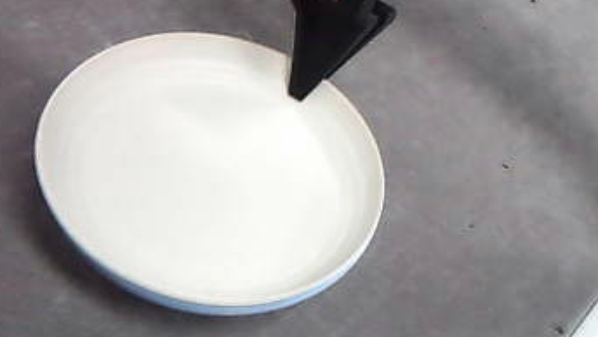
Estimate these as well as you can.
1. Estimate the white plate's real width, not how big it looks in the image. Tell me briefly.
The white plate is approximately 21.9 centimeters in width.
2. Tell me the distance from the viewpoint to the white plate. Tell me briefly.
Looking through the camera, the white plate is about 52.6 centimeters away.
